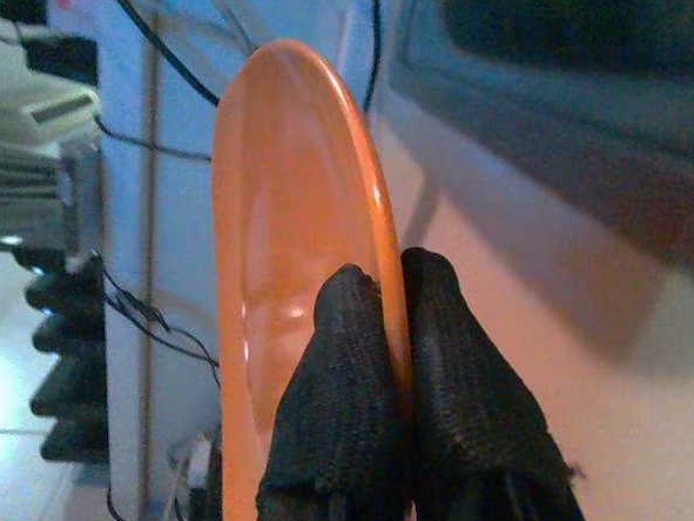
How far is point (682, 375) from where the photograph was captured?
3.77 inches

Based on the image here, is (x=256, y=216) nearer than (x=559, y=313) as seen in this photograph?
No

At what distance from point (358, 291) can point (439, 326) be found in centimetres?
1.5

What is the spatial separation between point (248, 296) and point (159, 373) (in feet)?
1.246

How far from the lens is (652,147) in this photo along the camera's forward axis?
0.354 feet

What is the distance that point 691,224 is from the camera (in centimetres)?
9.6

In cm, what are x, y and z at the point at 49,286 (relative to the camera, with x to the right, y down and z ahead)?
(-34.2, 3.0, 53.9)

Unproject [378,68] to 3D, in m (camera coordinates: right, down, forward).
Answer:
(0.028, -0.167, 0.407)

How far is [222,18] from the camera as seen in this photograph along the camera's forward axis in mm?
389

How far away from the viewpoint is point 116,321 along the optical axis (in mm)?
487

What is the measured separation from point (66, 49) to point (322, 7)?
0.243 metres

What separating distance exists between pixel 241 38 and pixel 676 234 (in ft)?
1.251

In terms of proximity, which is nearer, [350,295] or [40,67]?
[350,295]

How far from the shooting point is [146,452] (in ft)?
2.025

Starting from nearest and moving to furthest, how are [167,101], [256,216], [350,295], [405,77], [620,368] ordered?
[350,295] < [620,368] < [256,216] < [405,77] < [167,101]

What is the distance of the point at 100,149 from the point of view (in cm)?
41.4

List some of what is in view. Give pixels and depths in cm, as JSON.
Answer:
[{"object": "flat round orange plastic plate", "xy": [289, 218], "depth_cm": 18.7}]

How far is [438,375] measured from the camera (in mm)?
64
